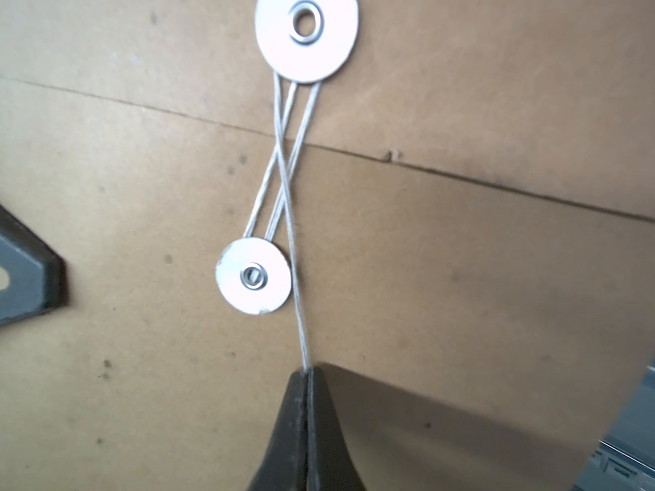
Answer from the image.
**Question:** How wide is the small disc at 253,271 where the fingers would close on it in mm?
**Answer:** 24

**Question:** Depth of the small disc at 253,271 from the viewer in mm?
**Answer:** 89

